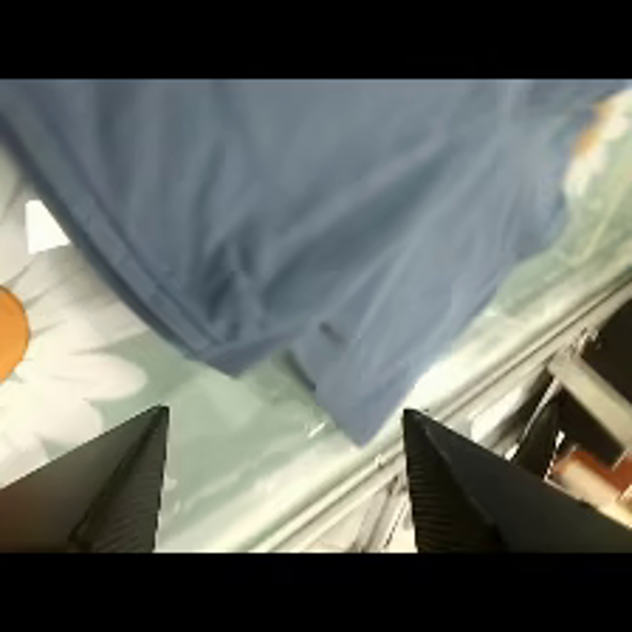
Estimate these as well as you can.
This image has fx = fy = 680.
| farthest of the spot at pixel column 29, row 455 and the spot at pixel column 418, row 379 | The spot at pixel column 418, row 379. |
| farthest of the spot at pixel column 252, row 218 and the spot at pixel column 167, row 207 | The spot at pixel column 252, row 218. |
| farthest of the spot at pixel column 402, row 134 and the spot at pixel column 475, row 292 | The spot at pixel column 475, row 292. |
| estimated depth of the spot at pixel column 588, row 314 | 575 millimeters. |
